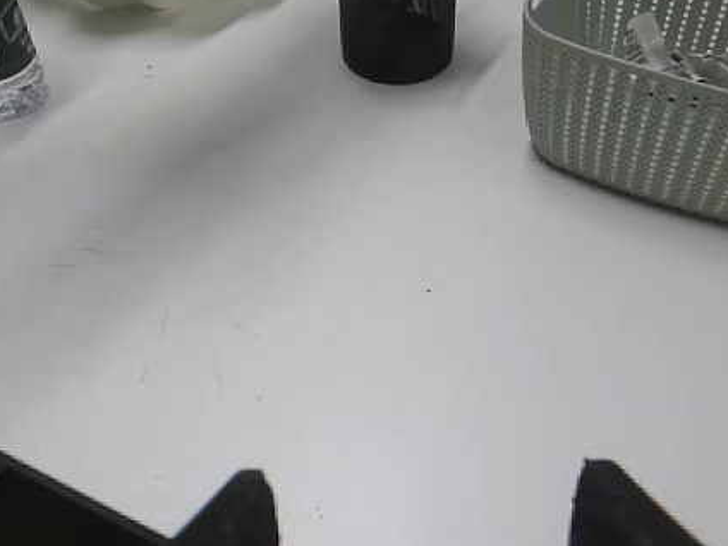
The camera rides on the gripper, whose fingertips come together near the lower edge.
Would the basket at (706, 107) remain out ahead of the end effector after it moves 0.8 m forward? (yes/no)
No.
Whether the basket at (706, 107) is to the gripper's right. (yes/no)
Yes.
